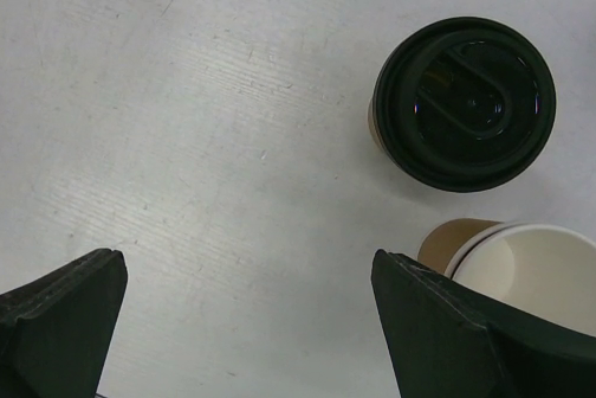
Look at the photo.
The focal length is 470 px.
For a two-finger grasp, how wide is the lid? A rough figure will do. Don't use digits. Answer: nine centimetres
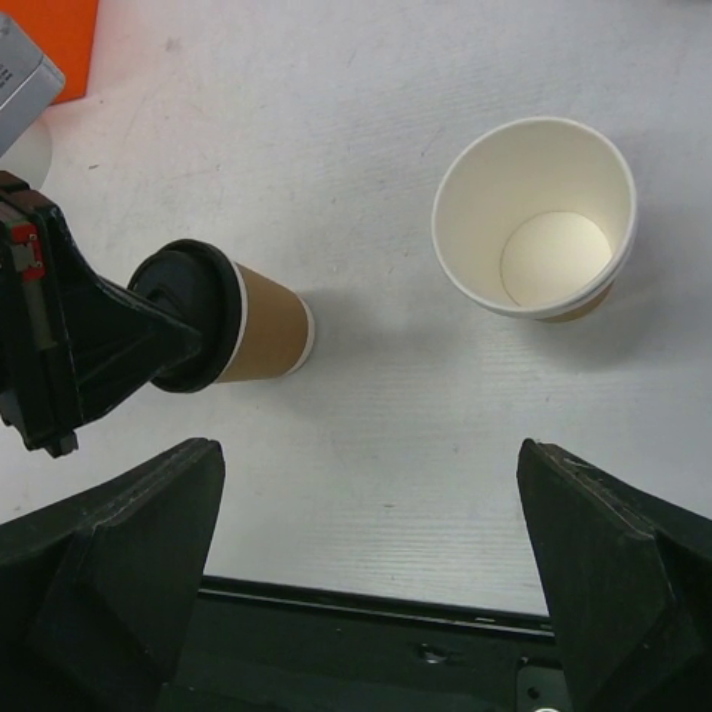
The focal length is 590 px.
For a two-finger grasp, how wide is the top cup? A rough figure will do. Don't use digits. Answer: nine centimetres
